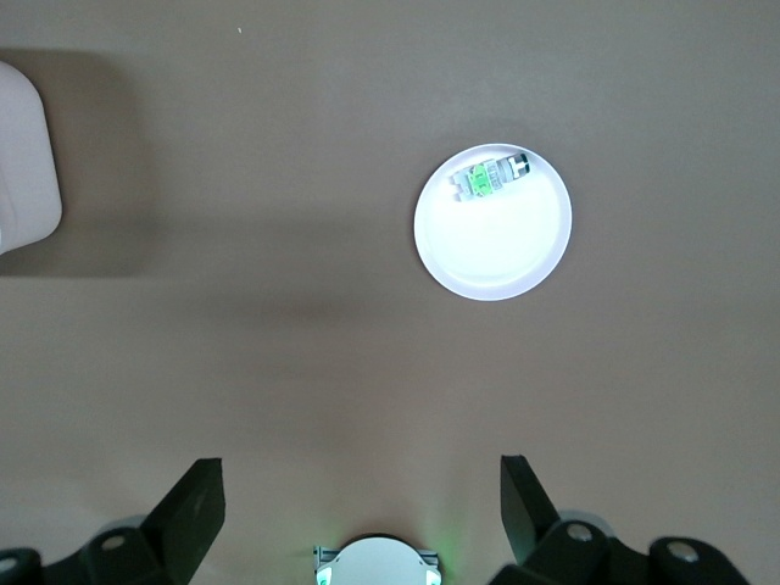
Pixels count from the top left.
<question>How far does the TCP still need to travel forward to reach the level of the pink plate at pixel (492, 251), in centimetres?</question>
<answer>about 42.0 centimetres</answer>
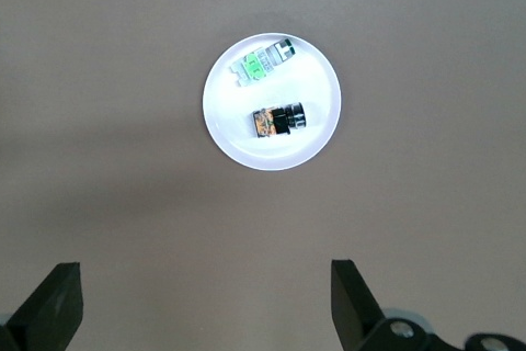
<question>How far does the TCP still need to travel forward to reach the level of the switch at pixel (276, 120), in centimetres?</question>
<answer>about 39.6 centimetres</answer>
